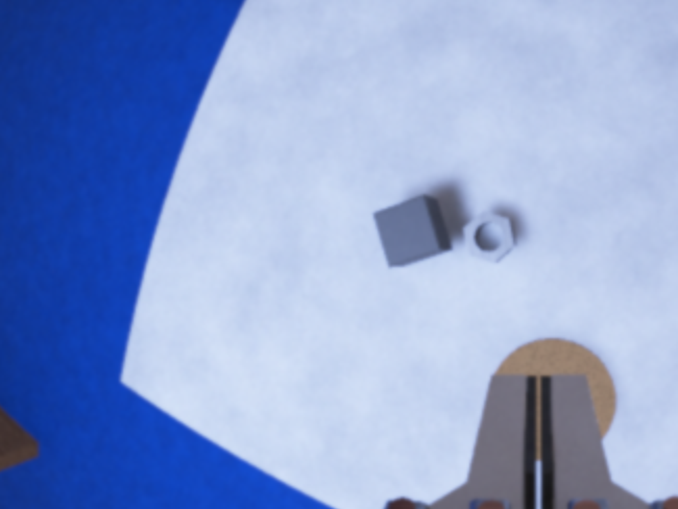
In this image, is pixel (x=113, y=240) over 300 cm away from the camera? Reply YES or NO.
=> NO
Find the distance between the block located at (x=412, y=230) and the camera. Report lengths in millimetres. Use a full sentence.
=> Relative to the camera, the block located at (x=412, y=230) sits at a depth of 383 mm.
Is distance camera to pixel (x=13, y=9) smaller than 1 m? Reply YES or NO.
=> NO
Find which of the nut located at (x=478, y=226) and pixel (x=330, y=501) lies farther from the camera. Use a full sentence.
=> Between the nut located at (x=478, y=226) and pixel (x=330, y=501), the greater distance from the camera belongs to pixel (x=330, y=501).
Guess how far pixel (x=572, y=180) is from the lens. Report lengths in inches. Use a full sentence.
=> From the viewpoint of this photo, pixel (x=572, y=180) is 14.9 in away.
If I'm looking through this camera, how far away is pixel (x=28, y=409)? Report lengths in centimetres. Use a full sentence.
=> The distance between the lens and pixel (x=28, y=409) is 196.9 cm.
